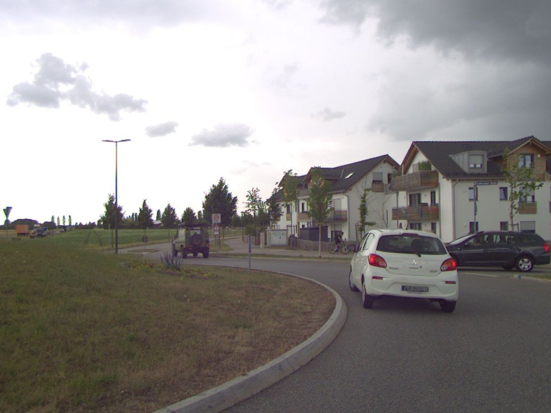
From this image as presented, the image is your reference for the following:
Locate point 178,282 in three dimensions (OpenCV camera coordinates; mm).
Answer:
(-1804, 1365, 7939)

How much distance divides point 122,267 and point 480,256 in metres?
14.5

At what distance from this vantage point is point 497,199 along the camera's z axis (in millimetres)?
40618

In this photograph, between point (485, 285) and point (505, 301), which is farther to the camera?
point (485, 285)

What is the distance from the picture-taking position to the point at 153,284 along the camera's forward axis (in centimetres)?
737

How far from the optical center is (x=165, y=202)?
74.3m

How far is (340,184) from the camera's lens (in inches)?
1986

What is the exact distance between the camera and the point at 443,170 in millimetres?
39471

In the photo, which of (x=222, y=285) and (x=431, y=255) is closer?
(x=431, y=255)

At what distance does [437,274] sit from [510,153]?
38.2 meters

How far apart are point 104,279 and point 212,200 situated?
35.6 m

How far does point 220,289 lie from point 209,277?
141cm

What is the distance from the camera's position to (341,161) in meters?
59.9

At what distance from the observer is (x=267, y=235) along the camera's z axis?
1774 inches

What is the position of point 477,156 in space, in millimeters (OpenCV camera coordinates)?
(17493, -4183, 40578)

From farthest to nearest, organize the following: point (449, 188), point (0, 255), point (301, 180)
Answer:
1. point (301, 180)
2. point (449, 188)
3. point (0, 255)

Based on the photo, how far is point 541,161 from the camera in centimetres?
4170

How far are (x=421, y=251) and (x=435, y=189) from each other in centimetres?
3614

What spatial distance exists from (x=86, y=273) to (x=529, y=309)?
25.8 feet

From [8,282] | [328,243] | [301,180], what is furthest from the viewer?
[301,180]

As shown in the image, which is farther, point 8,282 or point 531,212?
point 531,212

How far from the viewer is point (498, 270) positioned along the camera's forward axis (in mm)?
15878

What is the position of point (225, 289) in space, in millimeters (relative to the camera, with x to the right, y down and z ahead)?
(-937, 1483, 8000)
